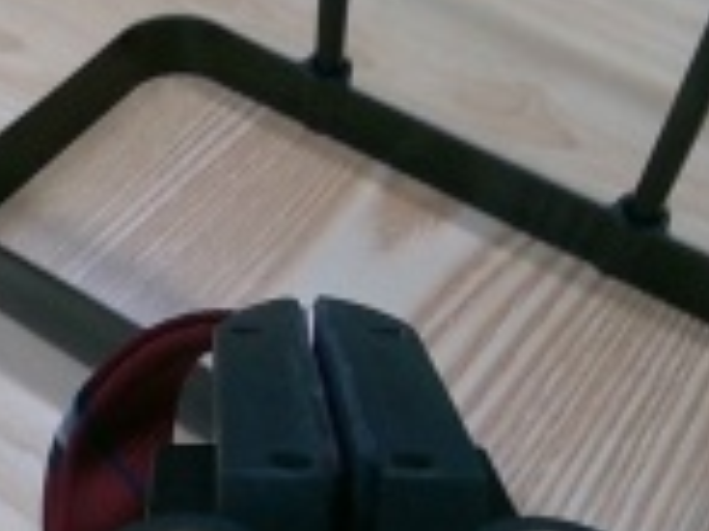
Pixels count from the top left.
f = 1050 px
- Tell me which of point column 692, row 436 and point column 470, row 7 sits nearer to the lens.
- point column 692, row 436
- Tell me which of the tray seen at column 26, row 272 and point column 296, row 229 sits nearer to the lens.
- the tray seen at column 26, row 272
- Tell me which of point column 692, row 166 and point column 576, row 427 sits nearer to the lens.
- point column 576, row 427
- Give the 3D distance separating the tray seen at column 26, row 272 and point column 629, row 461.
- 14.4 cm
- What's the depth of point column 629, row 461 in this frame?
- 24.3 cm
